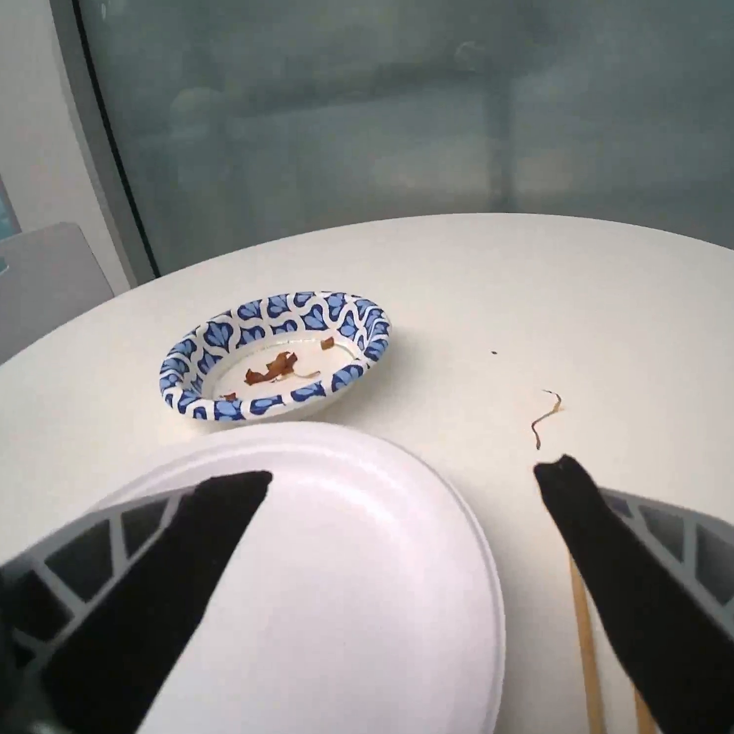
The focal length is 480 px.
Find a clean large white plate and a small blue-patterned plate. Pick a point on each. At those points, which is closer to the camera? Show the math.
Clean large white plate: at (325, 710), depth ≈ 16.8 cm
Small blue-patterned plate: at (207, 370), depth ≈ 39.6 cm
Compare the depths: 16.8 < 39.6
Closer: clean large white plate
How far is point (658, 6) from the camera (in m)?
0.573
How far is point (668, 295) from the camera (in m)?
0.446
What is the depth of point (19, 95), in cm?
102.8
